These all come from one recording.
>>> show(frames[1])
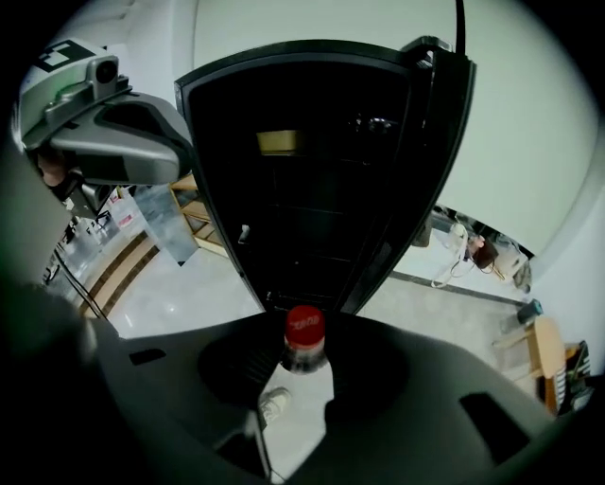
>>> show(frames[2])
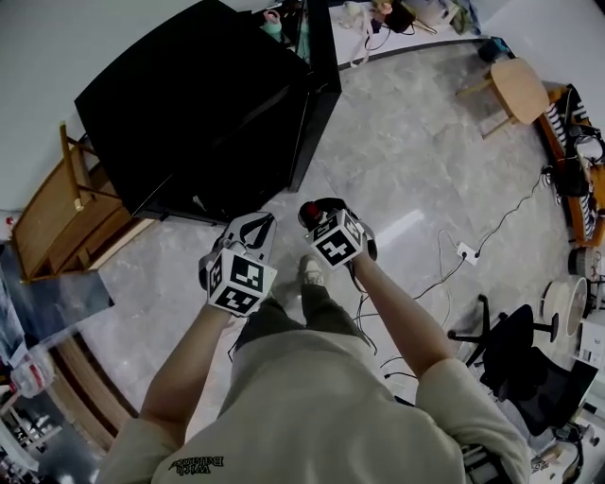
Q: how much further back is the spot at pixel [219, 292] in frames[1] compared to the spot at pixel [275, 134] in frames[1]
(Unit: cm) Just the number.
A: 68
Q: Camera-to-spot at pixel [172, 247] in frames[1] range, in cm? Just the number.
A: 98
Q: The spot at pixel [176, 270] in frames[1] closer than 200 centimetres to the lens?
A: yep
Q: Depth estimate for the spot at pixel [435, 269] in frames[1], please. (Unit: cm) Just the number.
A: 85
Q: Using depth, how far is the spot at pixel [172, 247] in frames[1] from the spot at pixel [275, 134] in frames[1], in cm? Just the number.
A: 132
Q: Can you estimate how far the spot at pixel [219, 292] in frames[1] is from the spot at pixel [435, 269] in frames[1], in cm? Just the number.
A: 167
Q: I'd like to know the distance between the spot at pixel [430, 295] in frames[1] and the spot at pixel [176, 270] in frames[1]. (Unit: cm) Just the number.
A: 227
